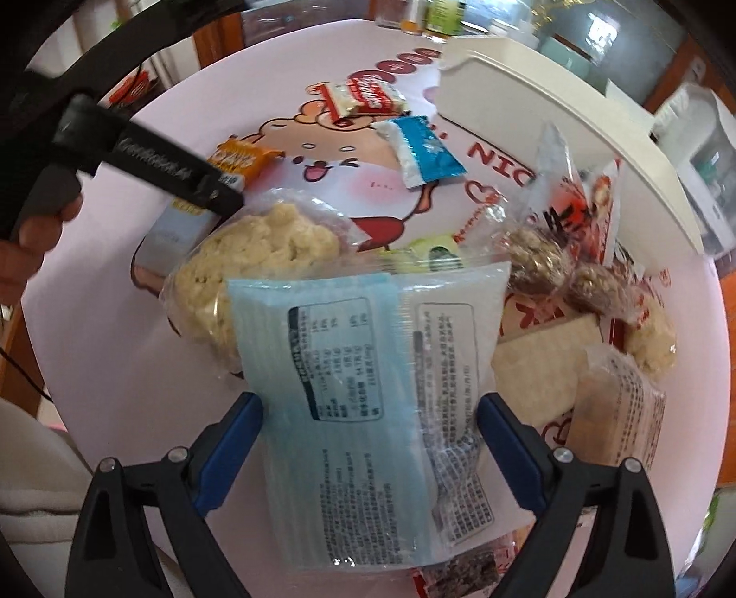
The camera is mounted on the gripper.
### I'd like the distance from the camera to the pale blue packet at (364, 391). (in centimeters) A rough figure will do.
Its depth is about 9 centimeters.

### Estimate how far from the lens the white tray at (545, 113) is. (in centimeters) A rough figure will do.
16 centimeters or so.

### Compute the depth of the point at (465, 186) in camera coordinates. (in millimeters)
I'd estimate 199 millimeters.

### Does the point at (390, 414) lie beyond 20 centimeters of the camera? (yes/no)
No.

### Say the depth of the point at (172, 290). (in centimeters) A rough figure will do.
Approximately 12 centimeters.

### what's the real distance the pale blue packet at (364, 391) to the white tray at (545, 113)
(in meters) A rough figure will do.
Roughly 0.24 meters.

